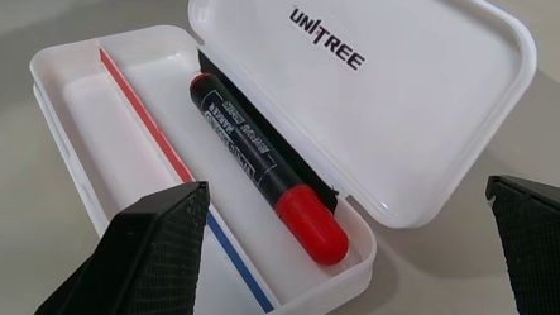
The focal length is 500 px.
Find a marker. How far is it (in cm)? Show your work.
Position in the image: (296, 203)
Edges: (251, 182), (282, 157)
Apparent size = √((282 - 251)² + (182 - 157)²) = 40 px
True size ≈ 1.5 cm
Depth = focal length · true size / apparent size = 500 · 1.5 / 40 = 18.8 cm
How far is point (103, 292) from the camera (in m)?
0.063
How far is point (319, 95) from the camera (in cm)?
19.7
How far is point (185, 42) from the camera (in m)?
0.252
